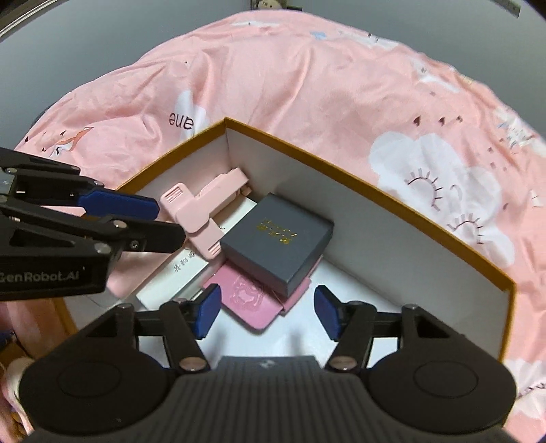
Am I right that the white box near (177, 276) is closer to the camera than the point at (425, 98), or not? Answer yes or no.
yes
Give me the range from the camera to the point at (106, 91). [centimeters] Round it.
around 32cm
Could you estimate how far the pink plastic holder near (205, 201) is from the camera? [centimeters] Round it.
around 22cm
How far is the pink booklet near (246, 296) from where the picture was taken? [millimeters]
around 220mm
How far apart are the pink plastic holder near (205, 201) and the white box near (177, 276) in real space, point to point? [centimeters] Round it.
around 7cm
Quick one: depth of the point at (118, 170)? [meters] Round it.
around 0.26m
